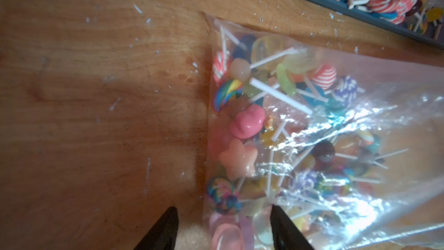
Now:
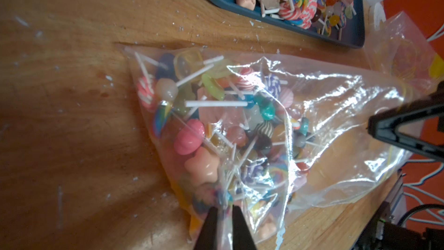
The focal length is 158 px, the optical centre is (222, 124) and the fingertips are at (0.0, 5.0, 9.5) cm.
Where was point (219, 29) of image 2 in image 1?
[297, 21]
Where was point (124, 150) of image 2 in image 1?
[199, 134]
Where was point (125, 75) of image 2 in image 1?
[208, 63]
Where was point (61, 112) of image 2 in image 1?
[156, 92]
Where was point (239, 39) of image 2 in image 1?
[316, 33]
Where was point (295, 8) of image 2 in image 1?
out of view
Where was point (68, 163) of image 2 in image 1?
[157, 138]
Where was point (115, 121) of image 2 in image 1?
[195, 106]
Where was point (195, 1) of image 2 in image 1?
out of view
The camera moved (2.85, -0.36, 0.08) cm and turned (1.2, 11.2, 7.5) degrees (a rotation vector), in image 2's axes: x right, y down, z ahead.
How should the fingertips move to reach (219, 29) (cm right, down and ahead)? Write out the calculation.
Same point in image 1: (297, 21)
Lens distortion: small
Without the rotation = (297, 21) rotated by (-1.2, -11.2, -7.5) degrees = (249, 25)
Disparity in x = 249 - 219 = 30 px
Pixels from centre = 249 - 222 = 27 px
Depth = (focal length * move right - pixels from centre * move ahead) / disparity = (158 * 2.85 - 27 * 0.08) / 30 = (450.3 - 2.16) / 30 = 448.14 / 30 = 14.9 cm
Right of the camera: about -0.3 cm
Down from the camera: about -8.4 cm
From the fingertips = (right, down, depth) - fingertips = (-0.3, -8.4, 14.9) - (0.0, 5.0, 9.5) = (-0.3, -13.4, 5.4) cm
Between the fingers? no
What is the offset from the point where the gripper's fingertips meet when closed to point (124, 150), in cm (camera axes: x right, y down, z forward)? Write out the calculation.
Same point in image 1: (199, 134)
Lens distortion: small
Without the rotation = (199, 134) rotated by (-1.2, -11.2, -7.5) degrees = (168, 143)
Disparity in x = 168 - 124 = 44 px
Pixels from centre = 168 - 222 = -54 px
Depth = (focal length * move right - pixels from centre * move ahead) / disparity = (158 * 2.85 - (-54) * 0.08) / 44 = (450.3 - (-4.32)) / 44 = 454.62 / 44 = 10.3 cm
Right of the camera = (x - centre x) * depth / focal length = (124 - 222) * 10.3 / 158 = -6.4 cm
Down from the camera = (y - centre y) * depth / focal length = (150 - 124) * 10.3 / 158 = 1.7 cm
From the fingertips = (right, down, depth) - fingertips = (-6.4, 1.7, 10.3) - (0.0, 5.0, 9.5) = (-6.4, -3.3, 0.8) cm
Between the fingers? no
